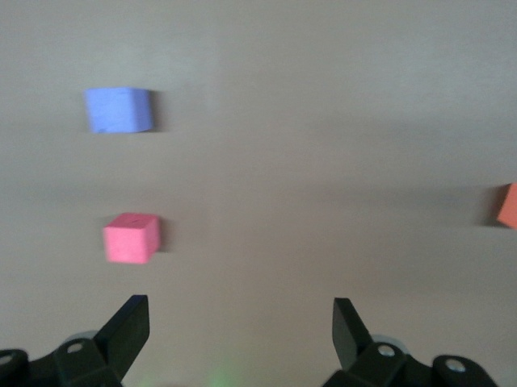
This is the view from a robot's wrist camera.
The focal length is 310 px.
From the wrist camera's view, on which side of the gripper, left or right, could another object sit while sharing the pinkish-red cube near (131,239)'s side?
left
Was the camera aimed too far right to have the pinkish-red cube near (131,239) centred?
yes
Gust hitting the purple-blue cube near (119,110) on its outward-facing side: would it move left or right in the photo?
right
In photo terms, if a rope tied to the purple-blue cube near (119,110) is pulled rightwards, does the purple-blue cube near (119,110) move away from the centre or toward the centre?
toward the centre
